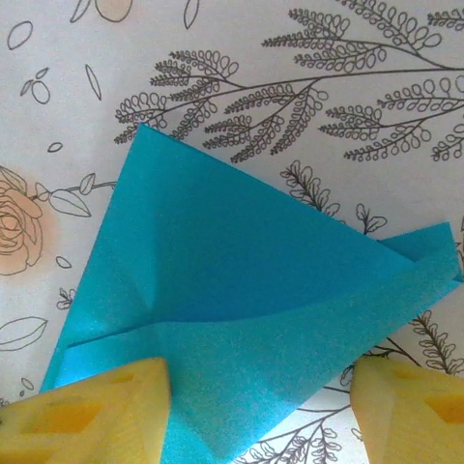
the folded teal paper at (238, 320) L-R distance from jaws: left 6 mm
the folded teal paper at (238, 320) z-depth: 90 mm
